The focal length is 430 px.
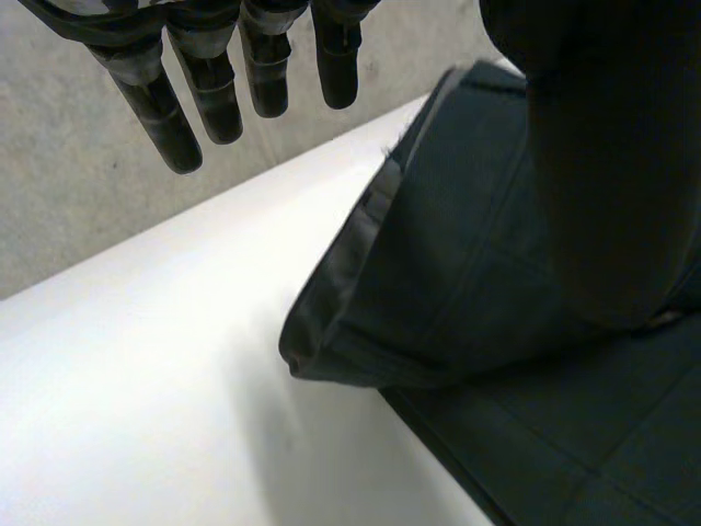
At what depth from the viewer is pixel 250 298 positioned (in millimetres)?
367

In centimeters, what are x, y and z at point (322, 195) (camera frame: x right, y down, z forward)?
(-3.5, -8.6, 51.8)

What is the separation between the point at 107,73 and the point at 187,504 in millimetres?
558

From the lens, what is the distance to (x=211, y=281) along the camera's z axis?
0.421m

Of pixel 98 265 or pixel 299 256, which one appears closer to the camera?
pixel 299 256

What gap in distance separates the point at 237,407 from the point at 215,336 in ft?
0.280

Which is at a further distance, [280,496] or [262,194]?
[262,194]

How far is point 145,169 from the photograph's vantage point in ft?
2.034

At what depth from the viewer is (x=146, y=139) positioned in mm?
606

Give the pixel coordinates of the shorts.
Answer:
[460,285]

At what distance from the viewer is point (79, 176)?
589 mm

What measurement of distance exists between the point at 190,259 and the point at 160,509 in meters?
0.309

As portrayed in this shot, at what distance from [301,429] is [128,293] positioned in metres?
0.319

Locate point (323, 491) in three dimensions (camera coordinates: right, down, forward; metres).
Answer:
(-0.013, 0.107, 0.204)

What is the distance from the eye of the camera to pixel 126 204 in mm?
627

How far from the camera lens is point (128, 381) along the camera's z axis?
32.5 centimetres

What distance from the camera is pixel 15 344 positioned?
45.2 cm
